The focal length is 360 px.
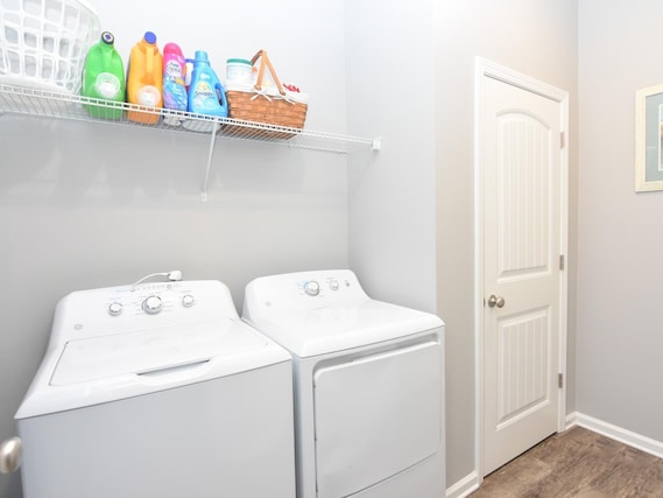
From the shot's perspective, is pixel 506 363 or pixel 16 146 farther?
pixel 506 363

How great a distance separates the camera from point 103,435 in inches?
33.9

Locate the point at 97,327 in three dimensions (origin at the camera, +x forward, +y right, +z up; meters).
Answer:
(1.29, -0.83, -0.28)

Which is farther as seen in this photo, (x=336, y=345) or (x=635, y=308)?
(x=635, y=308)

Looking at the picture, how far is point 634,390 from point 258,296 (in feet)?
7.14

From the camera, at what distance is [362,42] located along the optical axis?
6.38ft

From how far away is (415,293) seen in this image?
5.52ft

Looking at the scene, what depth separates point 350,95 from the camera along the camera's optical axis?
205 centimetres

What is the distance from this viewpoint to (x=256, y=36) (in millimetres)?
1791

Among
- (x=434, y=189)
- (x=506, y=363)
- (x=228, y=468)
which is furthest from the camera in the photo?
(x=506, y=363)

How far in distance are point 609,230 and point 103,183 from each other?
2.65 metres

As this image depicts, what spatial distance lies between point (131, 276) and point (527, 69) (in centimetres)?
220

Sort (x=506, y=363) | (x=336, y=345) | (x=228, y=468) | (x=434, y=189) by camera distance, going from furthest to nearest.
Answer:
(x=506, y=363), (x=434, y=189), (x=336, y=345), (x=228, y=468)

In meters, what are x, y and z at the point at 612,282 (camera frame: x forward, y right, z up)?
(2.11, 1.65, -0.20)

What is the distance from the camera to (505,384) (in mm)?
1866

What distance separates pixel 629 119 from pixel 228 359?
242 cm

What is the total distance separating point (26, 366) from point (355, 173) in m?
1.69

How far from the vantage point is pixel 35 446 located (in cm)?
80

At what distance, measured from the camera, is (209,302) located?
4.87ft

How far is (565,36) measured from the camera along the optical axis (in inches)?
83.5

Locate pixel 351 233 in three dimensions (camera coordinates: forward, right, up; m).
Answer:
(2.10, 0.12, 0.09)

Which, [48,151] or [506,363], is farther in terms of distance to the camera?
[506,363]

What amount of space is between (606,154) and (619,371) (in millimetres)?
1272
